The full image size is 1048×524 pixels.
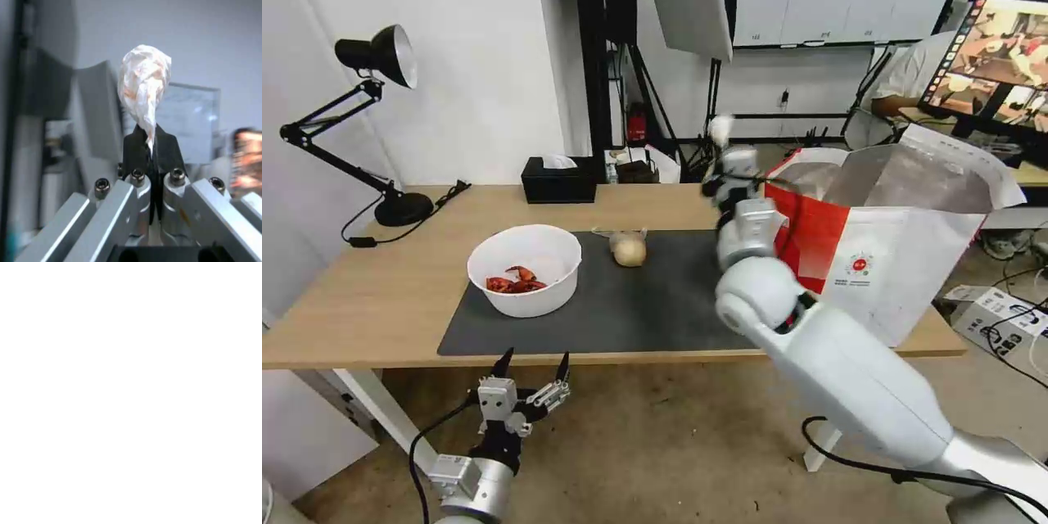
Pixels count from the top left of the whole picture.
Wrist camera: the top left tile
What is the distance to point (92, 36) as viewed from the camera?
1.901 meters

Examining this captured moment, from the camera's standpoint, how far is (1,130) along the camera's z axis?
70.8 centimetres

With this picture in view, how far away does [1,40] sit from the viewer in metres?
0.656

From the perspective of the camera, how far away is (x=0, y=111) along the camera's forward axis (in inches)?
26.86

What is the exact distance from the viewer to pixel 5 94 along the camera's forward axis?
69.7 cm

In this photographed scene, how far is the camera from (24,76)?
0.677 meters

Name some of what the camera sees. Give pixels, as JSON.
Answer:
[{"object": "crumpled tissue", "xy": [145, 81]}]
